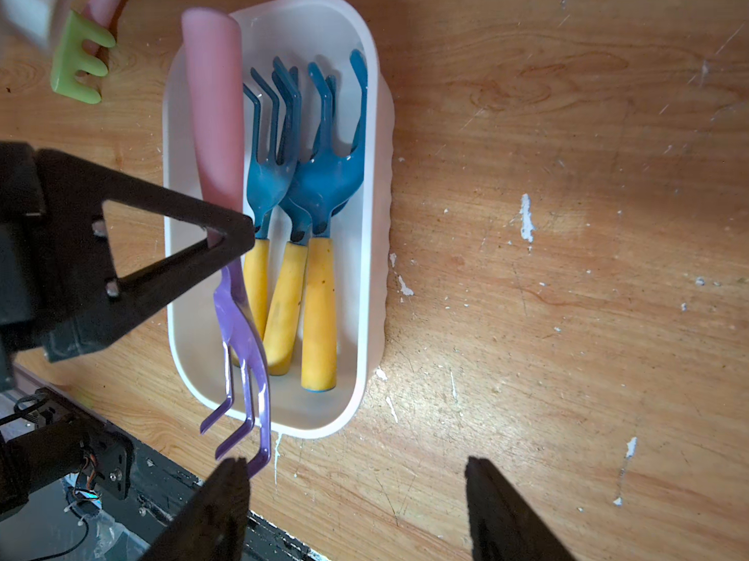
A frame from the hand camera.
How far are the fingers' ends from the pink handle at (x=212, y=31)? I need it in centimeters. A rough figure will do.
~18 centimetres

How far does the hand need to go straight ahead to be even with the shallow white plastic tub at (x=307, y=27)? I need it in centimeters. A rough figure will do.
~19 centimetres

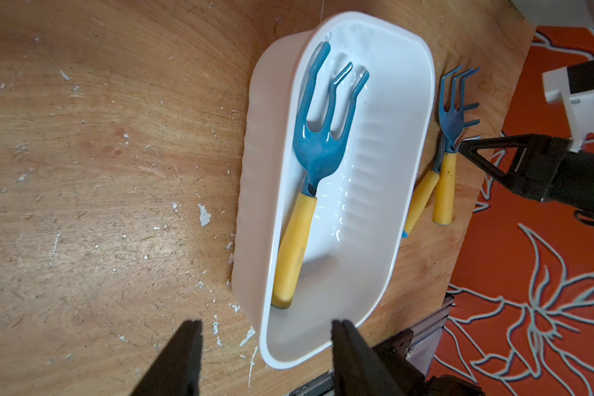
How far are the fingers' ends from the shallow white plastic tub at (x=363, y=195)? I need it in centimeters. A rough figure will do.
~23 centimetres

